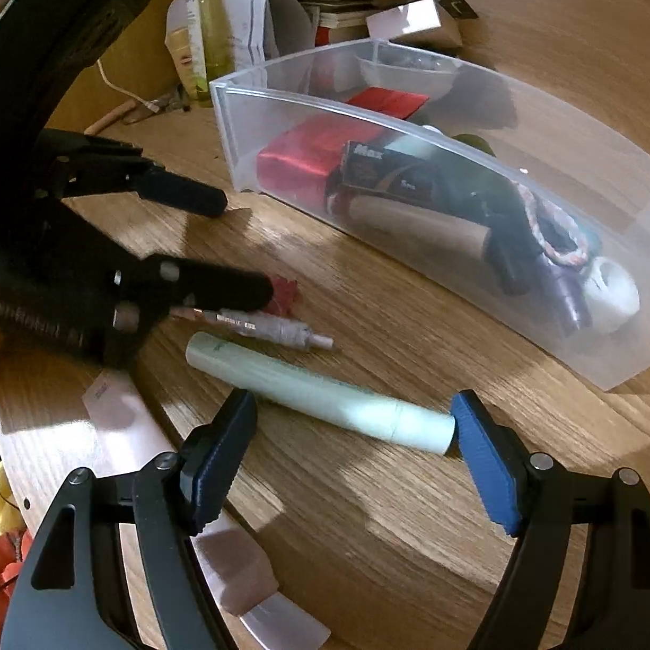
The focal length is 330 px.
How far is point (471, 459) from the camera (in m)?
0.09
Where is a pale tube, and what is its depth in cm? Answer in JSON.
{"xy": [329, 400], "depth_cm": 11.3}
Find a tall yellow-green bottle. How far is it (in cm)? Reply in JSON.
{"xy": [205, 62], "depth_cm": 24.2}
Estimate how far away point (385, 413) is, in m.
0.11
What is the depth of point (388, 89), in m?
0.21
